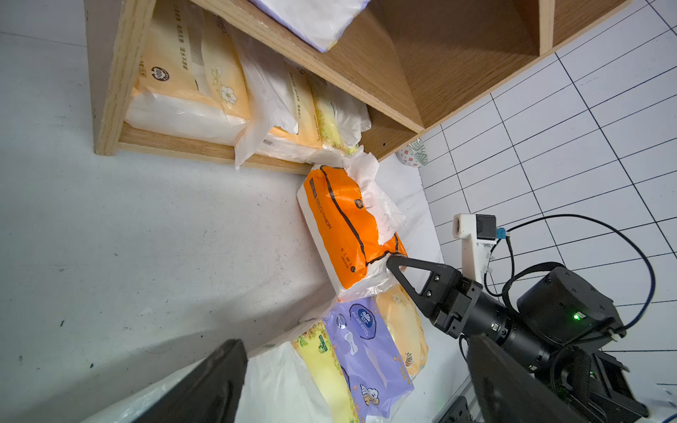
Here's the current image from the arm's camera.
hmm, the purple tissue pack... left of my hand or right? Right.
Quick one: in the hand's frame, is the purple tissue pack up or down from the tool line, and how far? (Unit: inches) 6.8 inches down.
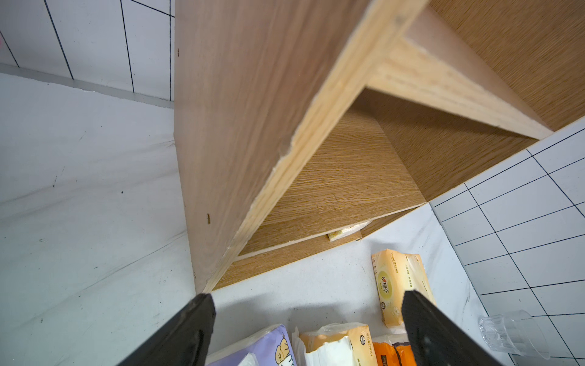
hmm, the pale orange tissue pack at 399,270... left of my hand or right? Right.
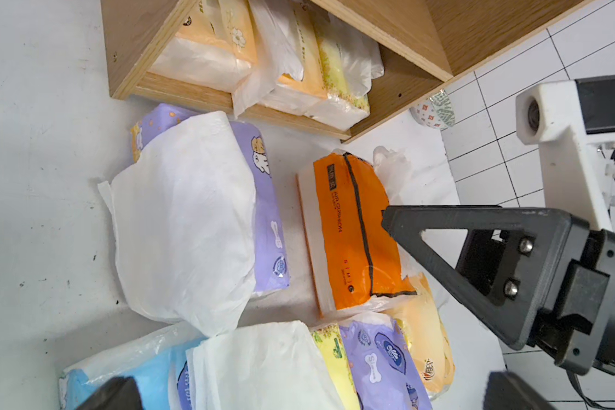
hmm, the purple tissue pack at 271,259... left of my hand or right? Left.
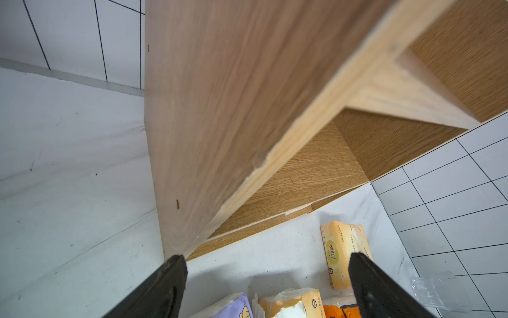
hmm, the pale orange tissue pack at 344,239... left of my hand or right? Right.
